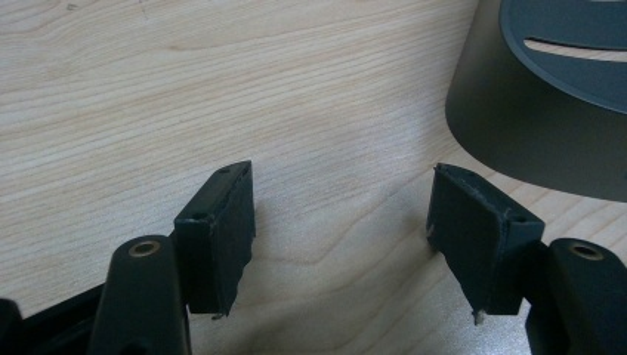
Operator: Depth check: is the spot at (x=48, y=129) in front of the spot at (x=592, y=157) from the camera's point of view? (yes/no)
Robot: no
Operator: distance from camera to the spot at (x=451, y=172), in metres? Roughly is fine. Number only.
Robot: 0.09
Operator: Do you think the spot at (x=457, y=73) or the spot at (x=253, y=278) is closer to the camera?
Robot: spot at (x=253, y=278)
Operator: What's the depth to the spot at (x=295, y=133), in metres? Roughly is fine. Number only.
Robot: 0.12
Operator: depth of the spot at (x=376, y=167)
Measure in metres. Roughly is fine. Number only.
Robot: 0.12
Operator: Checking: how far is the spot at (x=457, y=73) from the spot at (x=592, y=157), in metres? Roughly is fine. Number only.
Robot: 0.06
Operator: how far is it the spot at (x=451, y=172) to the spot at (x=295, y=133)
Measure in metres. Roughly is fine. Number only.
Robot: 0.06
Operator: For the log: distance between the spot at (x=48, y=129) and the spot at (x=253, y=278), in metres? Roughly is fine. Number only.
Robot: 0.10
